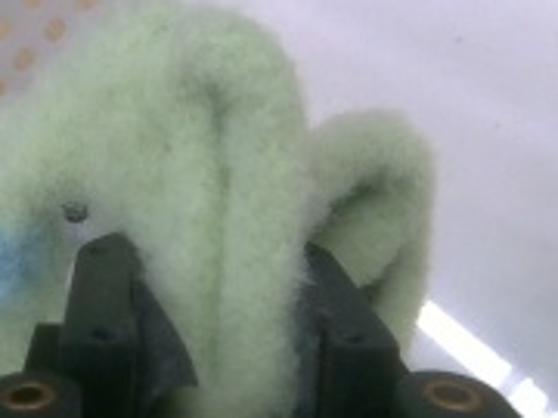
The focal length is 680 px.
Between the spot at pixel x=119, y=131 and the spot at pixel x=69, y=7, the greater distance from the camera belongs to the spot at pixel x=69, y=7.
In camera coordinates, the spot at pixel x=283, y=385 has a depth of 0.08 meters.
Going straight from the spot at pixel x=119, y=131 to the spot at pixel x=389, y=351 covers 0.04 meters.
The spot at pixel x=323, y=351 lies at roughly 0.07 meters from the camera.
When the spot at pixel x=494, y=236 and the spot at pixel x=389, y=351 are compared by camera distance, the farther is the spot at pixel x=494, y=236.
